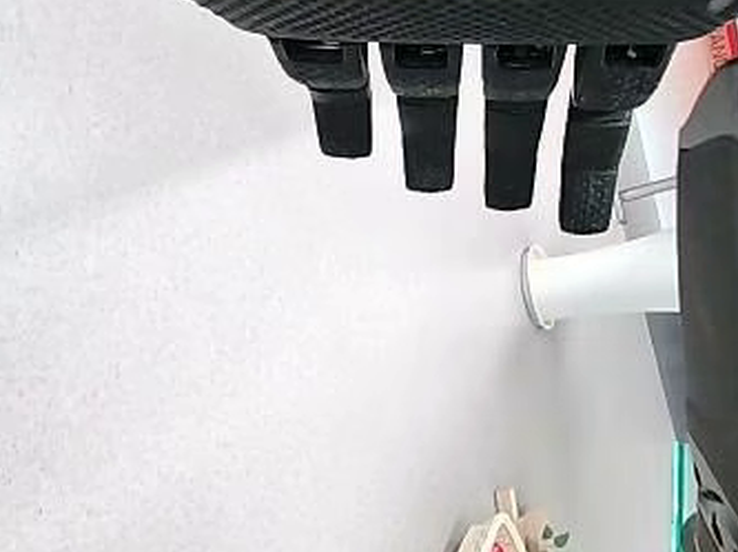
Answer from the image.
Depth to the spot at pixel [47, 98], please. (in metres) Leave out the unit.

0.695

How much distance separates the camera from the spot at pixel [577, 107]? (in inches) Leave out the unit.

5.5

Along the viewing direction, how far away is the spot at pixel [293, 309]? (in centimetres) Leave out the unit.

97.2

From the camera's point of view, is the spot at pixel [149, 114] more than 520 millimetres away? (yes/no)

Yes.

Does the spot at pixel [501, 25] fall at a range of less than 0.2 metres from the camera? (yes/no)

Yes.

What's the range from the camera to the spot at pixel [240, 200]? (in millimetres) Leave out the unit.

915

